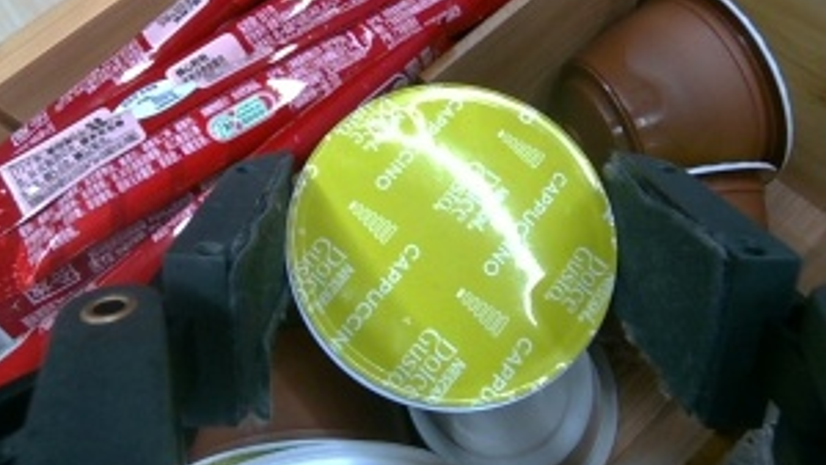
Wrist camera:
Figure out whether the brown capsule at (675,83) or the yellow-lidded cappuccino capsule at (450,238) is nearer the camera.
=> The yellow-lidded cappuccino capsule
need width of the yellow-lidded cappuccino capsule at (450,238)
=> 4.5 cm
